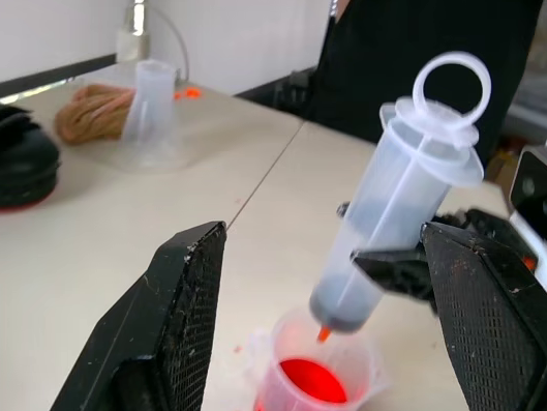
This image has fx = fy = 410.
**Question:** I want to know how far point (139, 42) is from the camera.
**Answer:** 73.1 cm

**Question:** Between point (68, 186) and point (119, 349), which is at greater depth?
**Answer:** point (68, 186)

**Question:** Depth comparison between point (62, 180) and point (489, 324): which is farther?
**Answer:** point (62, 180)

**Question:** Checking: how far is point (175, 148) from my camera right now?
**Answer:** 56.1 cm

